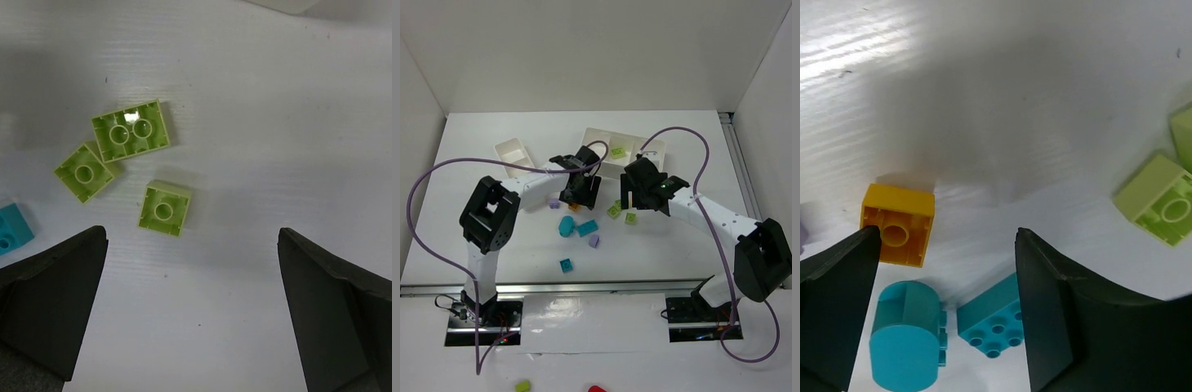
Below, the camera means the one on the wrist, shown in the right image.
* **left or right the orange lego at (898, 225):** left
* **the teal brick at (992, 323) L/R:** right
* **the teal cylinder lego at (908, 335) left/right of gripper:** left
